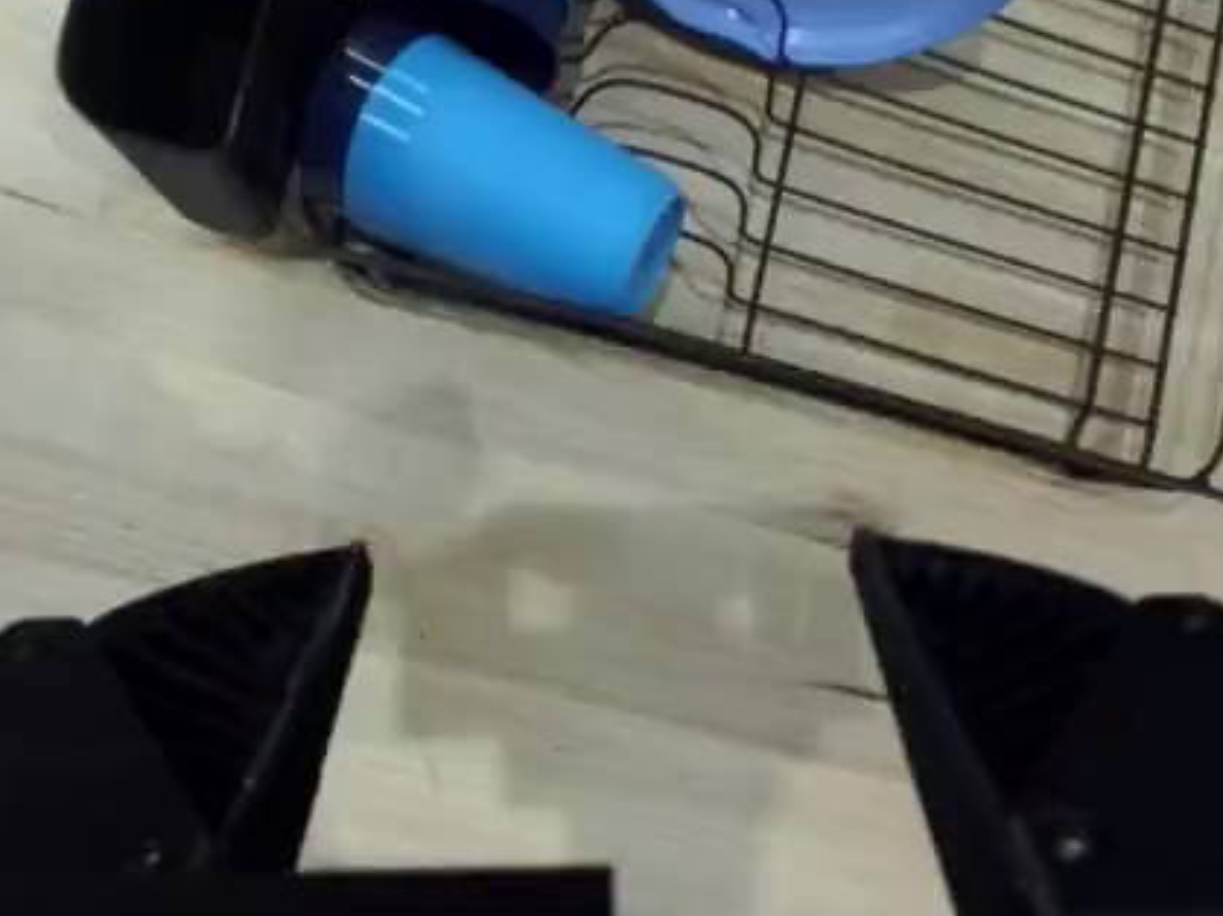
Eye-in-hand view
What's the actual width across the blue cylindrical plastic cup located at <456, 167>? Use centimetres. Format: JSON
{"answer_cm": 6}

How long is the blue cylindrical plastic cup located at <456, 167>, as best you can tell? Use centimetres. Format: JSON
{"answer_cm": 13}

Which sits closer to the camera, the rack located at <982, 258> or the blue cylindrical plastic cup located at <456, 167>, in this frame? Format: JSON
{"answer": "blue cylindrical plastic cup"}

